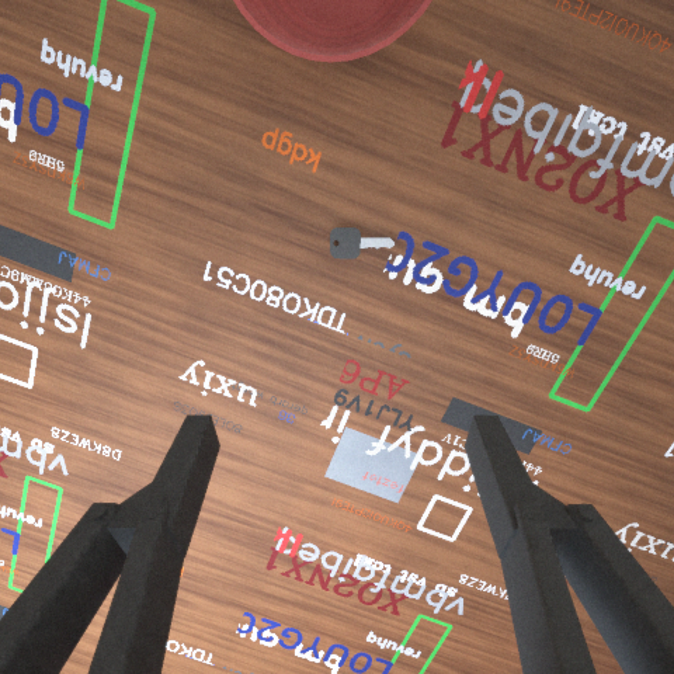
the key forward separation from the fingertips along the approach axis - 16 centimetres
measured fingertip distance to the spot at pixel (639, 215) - 25 centimetres
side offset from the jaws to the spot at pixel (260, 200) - left by 6 centimetres
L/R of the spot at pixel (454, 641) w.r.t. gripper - right
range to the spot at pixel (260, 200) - 26 centimetres
